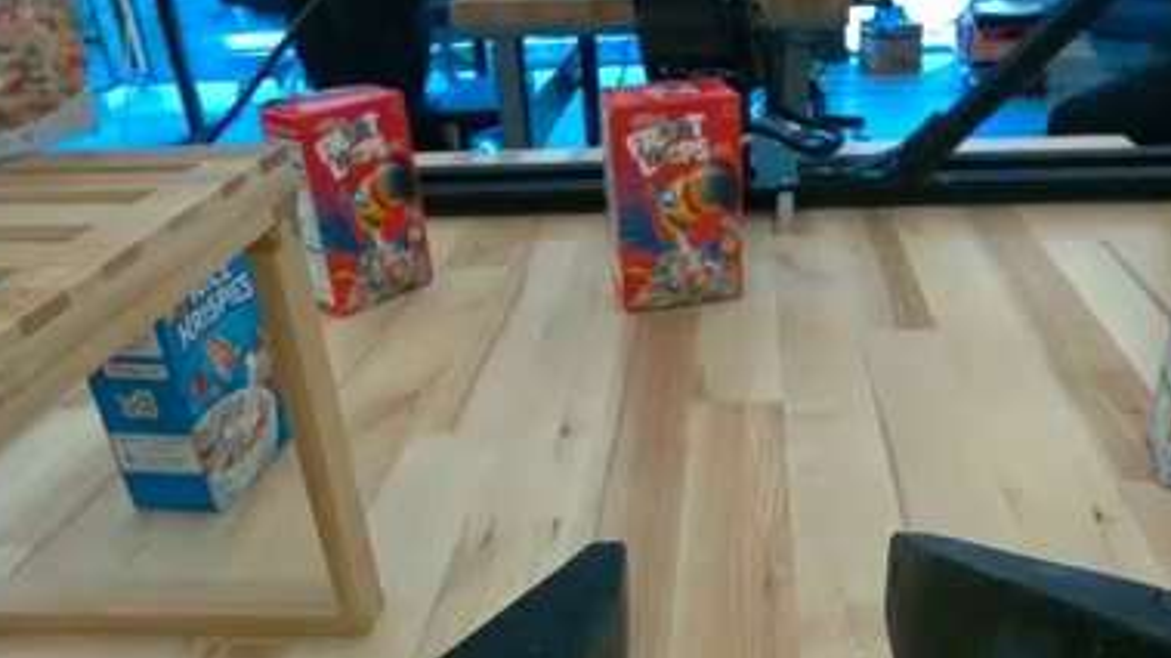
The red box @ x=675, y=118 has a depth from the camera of 55.7 cm.
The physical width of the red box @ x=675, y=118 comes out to 7.6 cm.
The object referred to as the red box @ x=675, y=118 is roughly 12.9 cm long.
